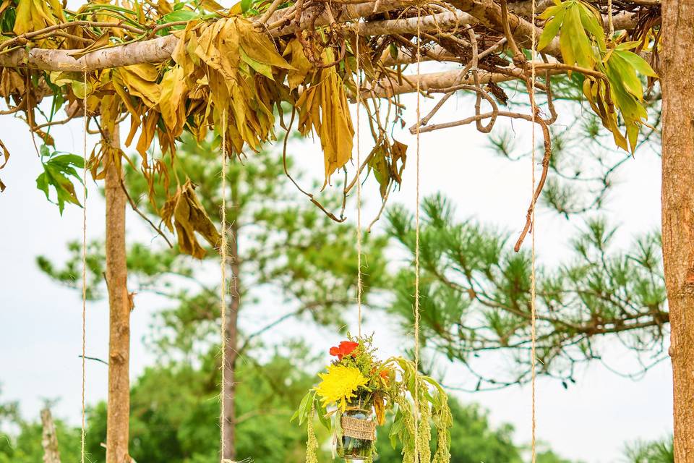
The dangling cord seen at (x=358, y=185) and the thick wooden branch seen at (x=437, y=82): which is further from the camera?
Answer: the thick wooden branch
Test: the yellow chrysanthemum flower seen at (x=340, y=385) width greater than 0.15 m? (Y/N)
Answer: N
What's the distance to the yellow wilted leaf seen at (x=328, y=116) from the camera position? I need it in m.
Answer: approximately 2.660 m
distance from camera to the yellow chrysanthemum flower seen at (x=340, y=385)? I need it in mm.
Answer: approximately 2514 mm
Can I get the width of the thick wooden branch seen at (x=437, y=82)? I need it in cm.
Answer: approximately 4.3 cm
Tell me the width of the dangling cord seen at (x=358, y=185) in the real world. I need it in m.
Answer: approximately 0.004 m
